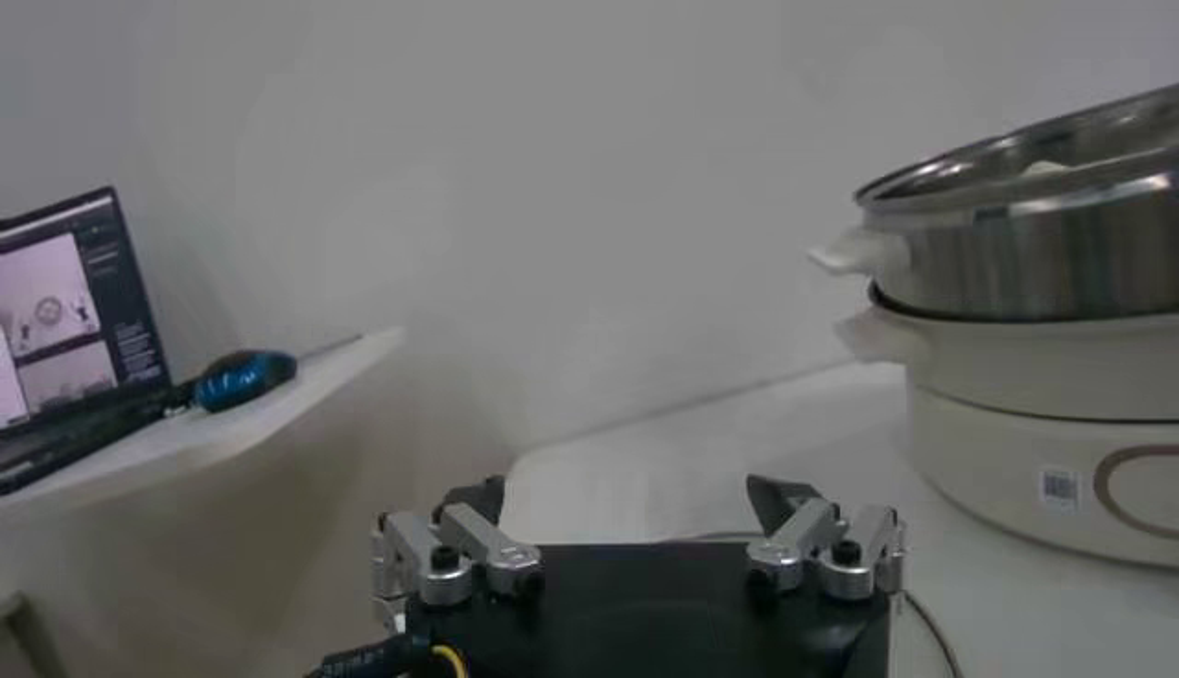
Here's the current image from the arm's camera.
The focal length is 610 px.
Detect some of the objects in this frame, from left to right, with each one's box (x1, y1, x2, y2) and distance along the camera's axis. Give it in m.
- black laptop: [0, 188, 171, 494]; 0.691 m
- stainless steel steamer pot: [811, 85, 1179, 322]; 0.271 m
- white electric cooker: [811, 87, 1179, 566]; 0.298 m

